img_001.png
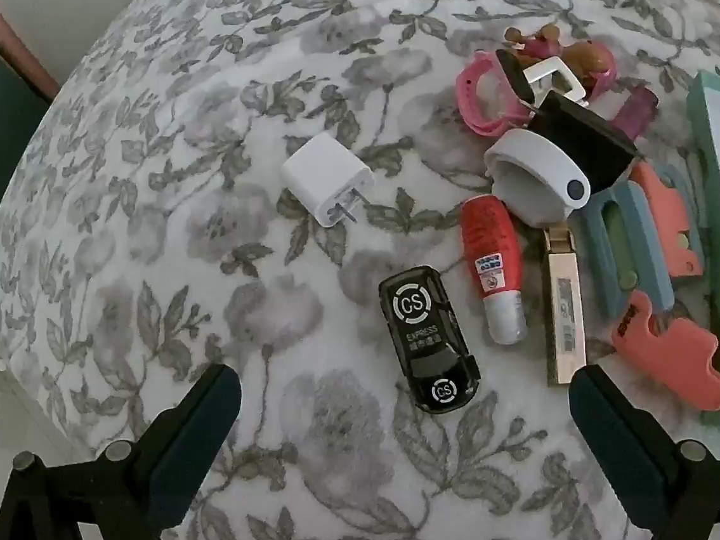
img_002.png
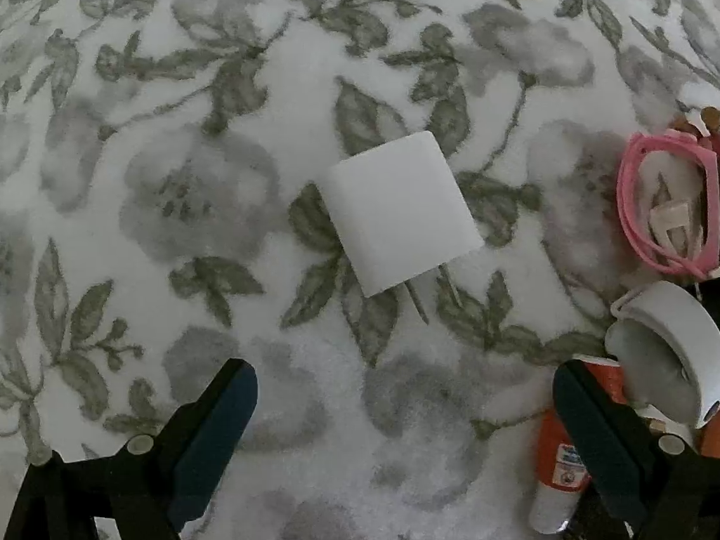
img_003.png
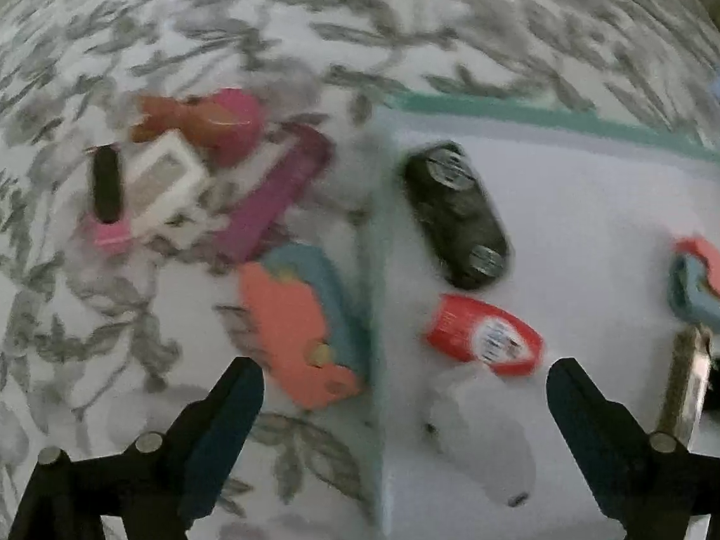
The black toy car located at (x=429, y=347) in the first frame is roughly 3 cm across.
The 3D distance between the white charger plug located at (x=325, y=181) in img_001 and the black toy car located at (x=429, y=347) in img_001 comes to 11 cm.
